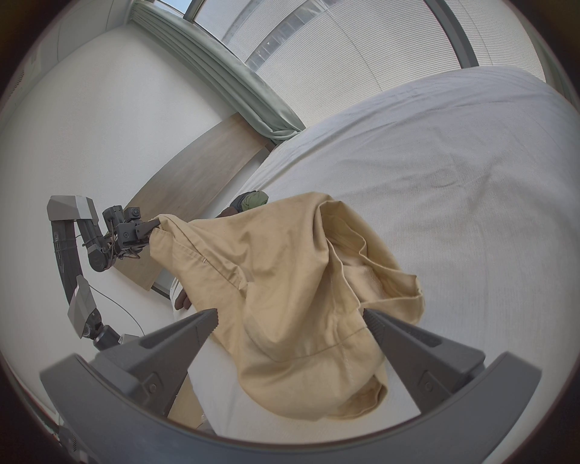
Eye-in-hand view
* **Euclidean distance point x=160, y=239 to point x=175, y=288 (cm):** 64.7
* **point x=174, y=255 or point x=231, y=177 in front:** point x=174, y=255
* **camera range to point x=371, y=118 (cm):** 44.0
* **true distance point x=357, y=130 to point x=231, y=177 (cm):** 90.8
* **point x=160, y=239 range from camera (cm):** 22.4
